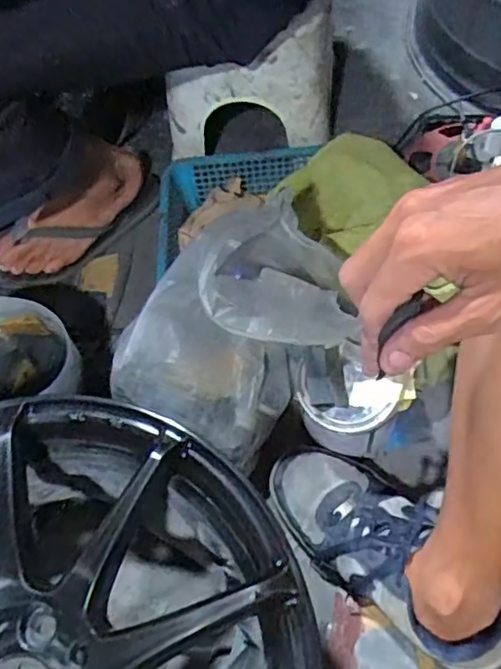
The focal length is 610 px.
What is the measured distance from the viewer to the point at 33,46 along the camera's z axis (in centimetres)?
48.6

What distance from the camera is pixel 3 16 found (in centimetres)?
44.9

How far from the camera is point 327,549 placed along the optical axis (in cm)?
60.3

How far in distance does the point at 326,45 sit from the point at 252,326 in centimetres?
43.2

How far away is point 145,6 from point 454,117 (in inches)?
18.09

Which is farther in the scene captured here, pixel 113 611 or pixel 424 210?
pixel 113 611

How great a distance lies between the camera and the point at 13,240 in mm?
822

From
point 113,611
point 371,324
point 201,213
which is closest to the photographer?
point 371,324

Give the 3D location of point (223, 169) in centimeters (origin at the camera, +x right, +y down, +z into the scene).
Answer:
(-3.6, -22.0, 79.4)

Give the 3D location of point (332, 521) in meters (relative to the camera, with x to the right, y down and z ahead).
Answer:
(0.081, 0.182, 0.609)

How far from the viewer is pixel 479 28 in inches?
31.73

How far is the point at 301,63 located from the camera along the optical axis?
72.9 centimetres

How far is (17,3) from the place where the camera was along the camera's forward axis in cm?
44.6

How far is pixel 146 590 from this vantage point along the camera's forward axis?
25.55 inches

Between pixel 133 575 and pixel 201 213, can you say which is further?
pixel 201 213

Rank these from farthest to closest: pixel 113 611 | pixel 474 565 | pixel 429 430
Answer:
pixel 429 430 → pixel 113 611 → pixel 474 565

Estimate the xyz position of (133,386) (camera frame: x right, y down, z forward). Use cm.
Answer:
(-11.7, 5.1, 62.4)

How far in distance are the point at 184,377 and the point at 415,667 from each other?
1.154 feet

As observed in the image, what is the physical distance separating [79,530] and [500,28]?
0.82 meters

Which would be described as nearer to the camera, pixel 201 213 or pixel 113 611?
pixel 113 611

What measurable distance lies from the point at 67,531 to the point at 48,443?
6.62 inches

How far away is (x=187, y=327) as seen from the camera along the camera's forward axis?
600 millimetres

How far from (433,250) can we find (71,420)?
37.5 cm
